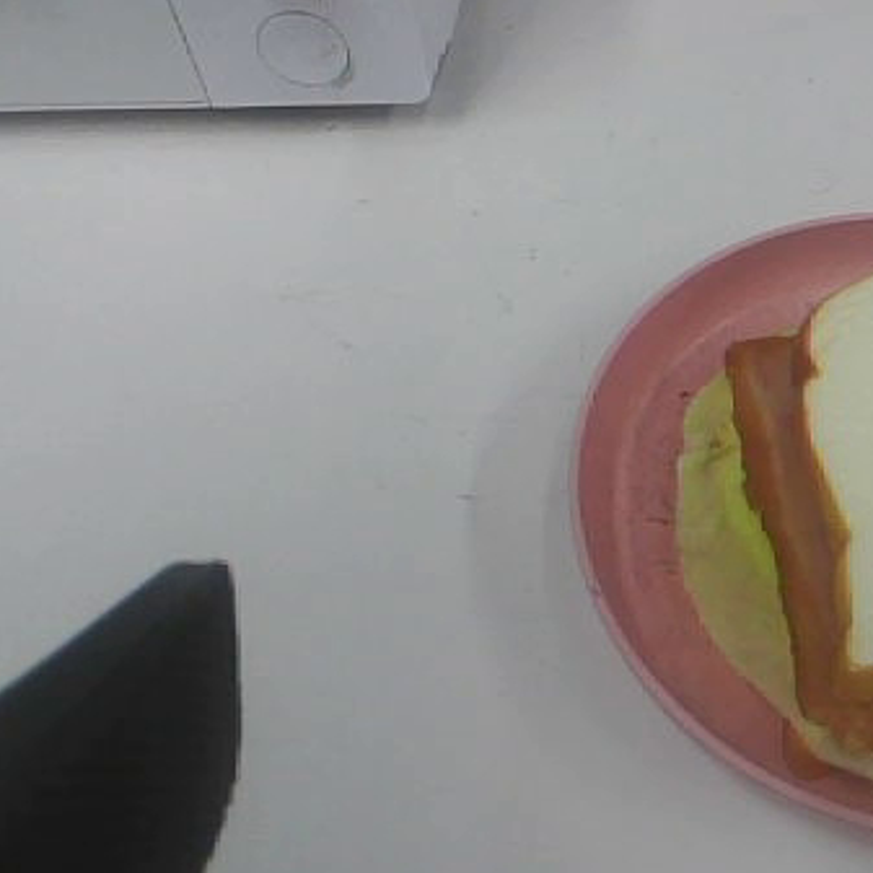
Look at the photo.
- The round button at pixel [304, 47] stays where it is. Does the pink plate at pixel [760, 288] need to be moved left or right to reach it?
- left
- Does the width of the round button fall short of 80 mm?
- yes
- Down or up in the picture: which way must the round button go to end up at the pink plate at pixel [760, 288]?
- down
